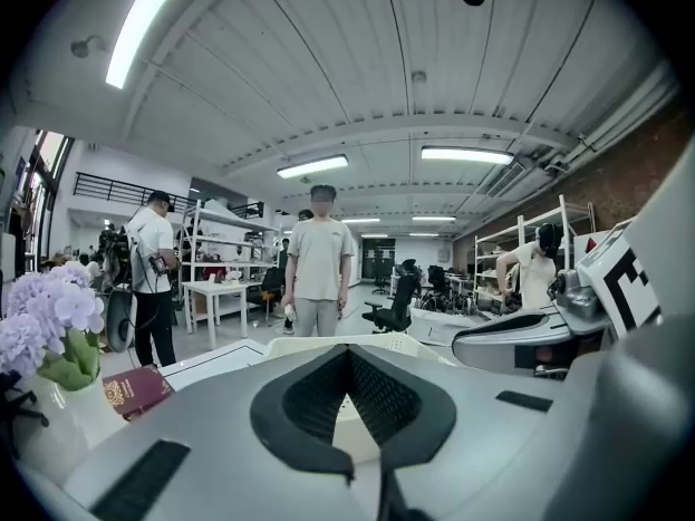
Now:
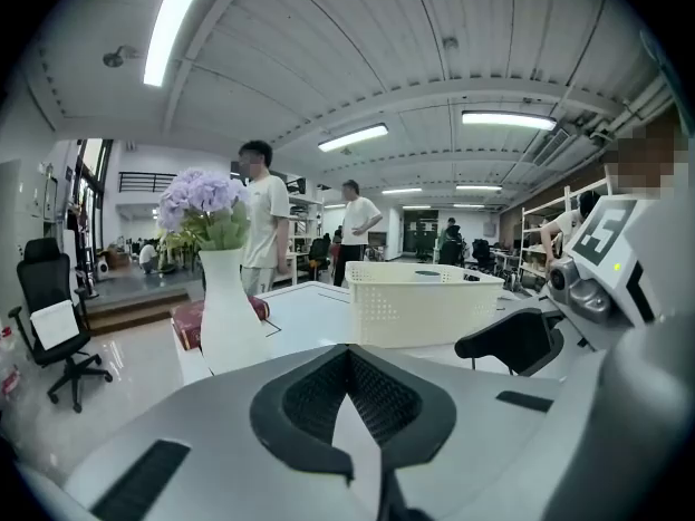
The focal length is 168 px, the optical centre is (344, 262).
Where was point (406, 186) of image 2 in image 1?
[364, 216]
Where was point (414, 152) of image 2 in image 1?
[373, 184]
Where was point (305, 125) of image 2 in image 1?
[265, 149]
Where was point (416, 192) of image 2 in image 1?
[374, 222]
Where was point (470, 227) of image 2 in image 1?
[425, 254]
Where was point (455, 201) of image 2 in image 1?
[411, 230]
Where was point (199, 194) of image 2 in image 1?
moved
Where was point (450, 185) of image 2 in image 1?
[406, 216]
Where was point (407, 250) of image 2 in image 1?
[366, 277]
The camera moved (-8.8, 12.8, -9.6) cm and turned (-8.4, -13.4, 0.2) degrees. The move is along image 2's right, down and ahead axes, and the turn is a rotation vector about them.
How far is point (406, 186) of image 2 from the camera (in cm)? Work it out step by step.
In image 1: (364, 216)
Lens distortion: small
Corrected for the turn = (364, 216) rotated by (8.4, 13.4, -0.2) degrees = (408, 184)
Parallax in x = 408 - 406 = 2 px, too small to triangulate
Depth by eye ≈ 464.3 cm
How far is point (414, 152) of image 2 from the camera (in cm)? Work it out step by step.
In image 1: (373, 184)
Lens distortion: too large to triangulate
Depth by eye ≈ 302.8 cm
